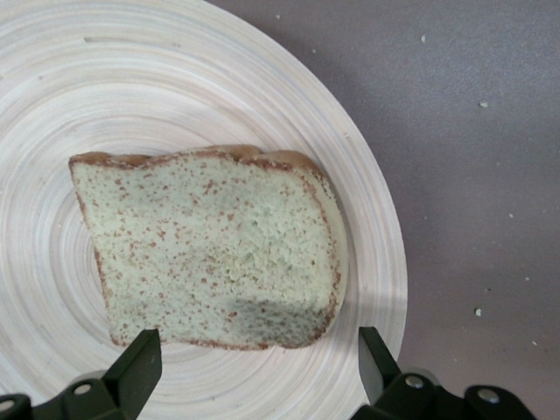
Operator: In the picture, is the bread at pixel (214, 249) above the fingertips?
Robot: yes
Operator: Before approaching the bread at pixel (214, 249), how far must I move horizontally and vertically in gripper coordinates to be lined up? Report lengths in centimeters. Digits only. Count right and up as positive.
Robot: -2.3, 4.0
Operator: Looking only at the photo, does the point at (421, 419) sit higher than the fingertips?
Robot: no
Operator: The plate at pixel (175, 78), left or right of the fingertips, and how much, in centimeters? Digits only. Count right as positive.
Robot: -4.1
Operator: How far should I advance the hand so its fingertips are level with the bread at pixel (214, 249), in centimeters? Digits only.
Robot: 1.0
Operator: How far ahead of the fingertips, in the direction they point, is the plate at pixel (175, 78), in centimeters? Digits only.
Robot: 1.5
